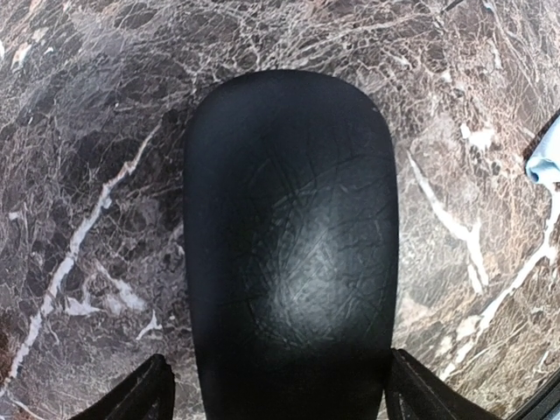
Operator: Who's farther from the camera here, the spot at (x=290, y=359) or the spot at (x=75, y=181)?
Robot: the spot at (x=75, y=181)
Operator: What distance is the spot at (x=349, y=371) from the camera at? [millimetres]
Robot: 88 millimeters
Operator: Give me the depth of the spot at (x=307, y=381). [millimetres]
Robot: 87 millimeters
